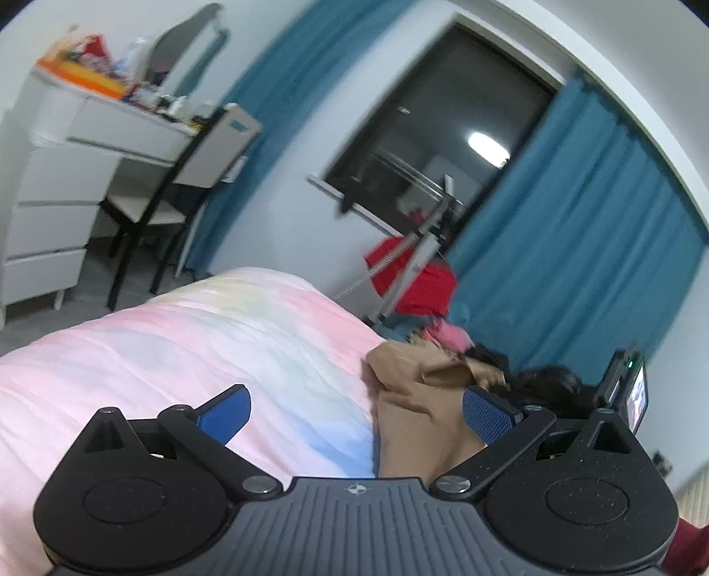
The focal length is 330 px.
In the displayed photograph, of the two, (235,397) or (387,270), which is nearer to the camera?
(235,397)

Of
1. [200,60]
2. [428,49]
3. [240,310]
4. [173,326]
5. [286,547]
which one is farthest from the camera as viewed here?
[428,49]

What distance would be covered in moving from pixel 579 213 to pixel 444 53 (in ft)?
4.08

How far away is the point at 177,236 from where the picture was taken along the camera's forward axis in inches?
50.99

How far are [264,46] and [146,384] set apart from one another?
6.401 feet

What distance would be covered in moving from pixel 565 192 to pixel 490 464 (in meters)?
1.87

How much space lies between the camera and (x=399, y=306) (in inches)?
54.57

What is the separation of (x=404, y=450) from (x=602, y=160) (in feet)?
6.50

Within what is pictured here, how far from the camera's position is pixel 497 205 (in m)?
1.48

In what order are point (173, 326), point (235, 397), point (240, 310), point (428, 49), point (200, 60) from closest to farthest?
1. point (235, 397)
2. point (173, 326)
3. point (240, 310)
4. point (200, 60)
5. point (428, 49)

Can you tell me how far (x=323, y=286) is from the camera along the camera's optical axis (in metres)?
1.73

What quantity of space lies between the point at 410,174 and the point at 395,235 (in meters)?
0.39

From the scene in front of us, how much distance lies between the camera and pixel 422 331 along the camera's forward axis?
1.48 meters

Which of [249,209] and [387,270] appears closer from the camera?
[387,270]

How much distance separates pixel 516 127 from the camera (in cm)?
157.6

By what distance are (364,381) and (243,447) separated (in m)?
0.26

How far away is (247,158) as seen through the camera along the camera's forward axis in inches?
61.08

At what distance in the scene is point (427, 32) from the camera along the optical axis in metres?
1.38

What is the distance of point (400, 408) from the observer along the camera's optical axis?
420 mm

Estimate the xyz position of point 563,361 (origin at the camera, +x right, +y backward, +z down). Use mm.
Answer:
(1193, -1623, 296)

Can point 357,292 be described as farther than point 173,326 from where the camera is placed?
Yes

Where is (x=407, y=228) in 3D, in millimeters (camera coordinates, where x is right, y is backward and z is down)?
(266, -1701, -429)

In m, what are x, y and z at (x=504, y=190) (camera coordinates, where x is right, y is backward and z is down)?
(0.739, -1.465, -0.598)
